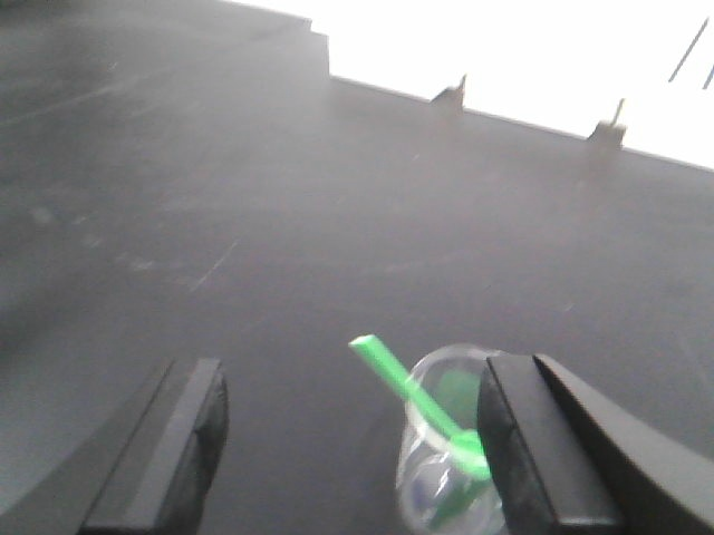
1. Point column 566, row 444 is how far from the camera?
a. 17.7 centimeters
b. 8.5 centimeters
b.
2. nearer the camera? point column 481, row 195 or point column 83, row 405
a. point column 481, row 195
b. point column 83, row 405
b.
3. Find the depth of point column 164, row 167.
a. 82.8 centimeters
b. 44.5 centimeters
b.
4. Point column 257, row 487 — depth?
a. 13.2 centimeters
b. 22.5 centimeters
b.
